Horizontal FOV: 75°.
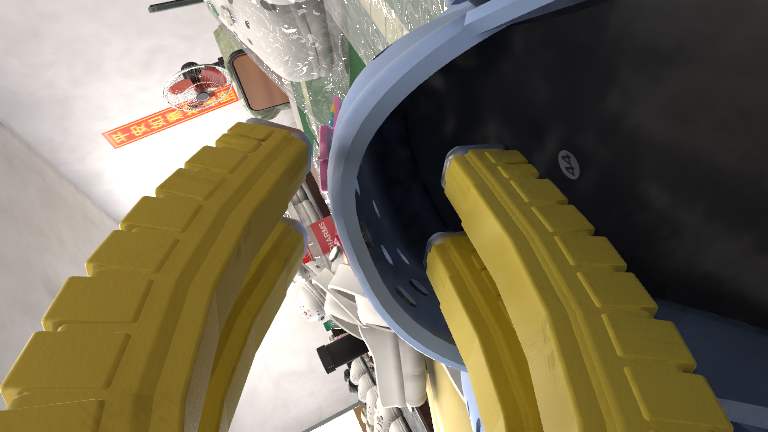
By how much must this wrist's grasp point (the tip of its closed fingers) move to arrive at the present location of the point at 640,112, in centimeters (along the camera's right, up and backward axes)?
(6.6, 2.3, 2.3)

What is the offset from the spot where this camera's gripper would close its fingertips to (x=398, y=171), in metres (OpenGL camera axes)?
(0.012, 0.026, -0.165)

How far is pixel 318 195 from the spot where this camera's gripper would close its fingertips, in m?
1.322

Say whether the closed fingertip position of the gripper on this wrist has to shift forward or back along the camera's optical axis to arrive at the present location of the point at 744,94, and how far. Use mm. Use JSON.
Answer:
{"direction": "back", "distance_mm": 50}

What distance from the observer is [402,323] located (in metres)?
0.151

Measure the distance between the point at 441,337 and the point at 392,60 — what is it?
84 millimetres

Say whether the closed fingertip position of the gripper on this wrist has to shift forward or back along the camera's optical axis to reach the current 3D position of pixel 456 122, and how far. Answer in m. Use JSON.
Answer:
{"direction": "forward", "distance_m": 0.083}

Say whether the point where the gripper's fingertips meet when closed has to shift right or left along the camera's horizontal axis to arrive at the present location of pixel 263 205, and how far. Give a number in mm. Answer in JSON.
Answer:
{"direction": "left", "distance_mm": 22}

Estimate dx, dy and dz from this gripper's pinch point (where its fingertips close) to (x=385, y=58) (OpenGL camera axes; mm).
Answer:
(4, 47, -9)

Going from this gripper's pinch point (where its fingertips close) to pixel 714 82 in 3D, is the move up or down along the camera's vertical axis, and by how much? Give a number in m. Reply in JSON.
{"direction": "up", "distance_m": 0.025}

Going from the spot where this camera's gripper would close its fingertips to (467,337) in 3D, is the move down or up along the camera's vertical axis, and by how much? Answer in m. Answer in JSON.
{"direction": "down", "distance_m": 0.033}

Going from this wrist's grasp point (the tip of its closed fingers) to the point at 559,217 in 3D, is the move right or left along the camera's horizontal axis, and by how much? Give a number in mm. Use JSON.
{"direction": "right", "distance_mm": 42}

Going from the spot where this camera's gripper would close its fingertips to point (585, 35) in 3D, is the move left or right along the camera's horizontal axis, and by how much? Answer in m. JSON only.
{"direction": "right", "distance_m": 0.055}

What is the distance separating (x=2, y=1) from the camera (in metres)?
4.002

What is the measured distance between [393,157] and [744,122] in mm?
219

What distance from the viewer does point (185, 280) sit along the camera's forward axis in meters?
0.084

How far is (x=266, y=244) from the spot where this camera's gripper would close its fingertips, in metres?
0.031

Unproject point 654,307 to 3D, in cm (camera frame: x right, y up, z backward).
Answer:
(4.9, -1.7, -9.2)

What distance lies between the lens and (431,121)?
25.9 cm

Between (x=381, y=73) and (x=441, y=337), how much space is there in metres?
0.080
